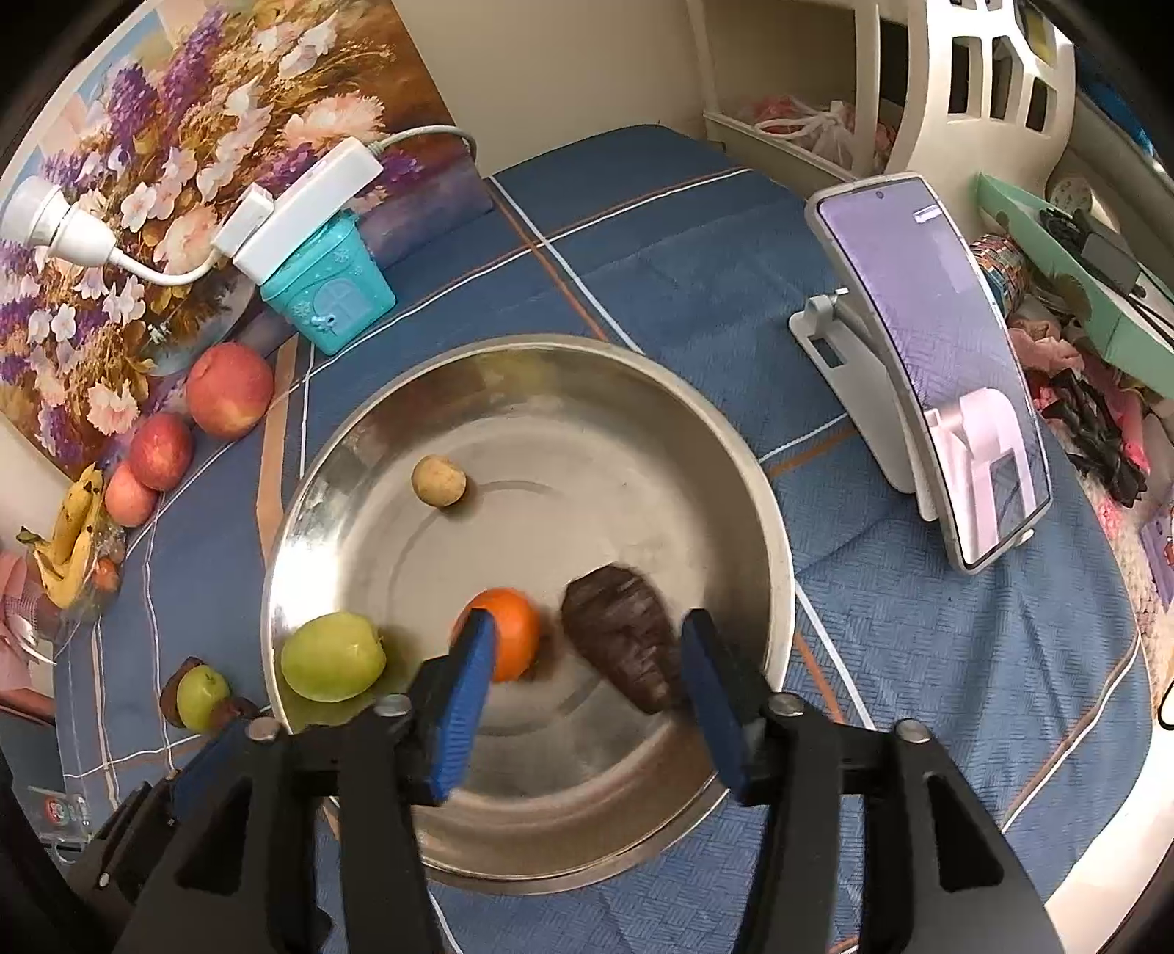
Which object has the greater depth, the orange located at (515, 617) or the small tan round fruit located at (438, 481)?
The small tan round fruit is further.

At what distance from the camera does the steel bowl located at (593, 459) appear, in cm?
Roughly 19.4 centimeters from the viewpoint.

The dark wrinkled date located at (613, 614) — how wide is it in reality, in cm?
Looks like 2.9 centimeters.

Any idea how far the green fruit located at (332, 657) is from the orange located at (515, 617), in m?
approx 0.084 meters

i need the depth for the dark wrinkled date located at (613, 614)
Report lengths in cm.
Its depth is about 13.7 centimeters.

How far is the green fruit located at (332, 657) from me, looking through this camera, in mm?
It's 155 millimeters away.

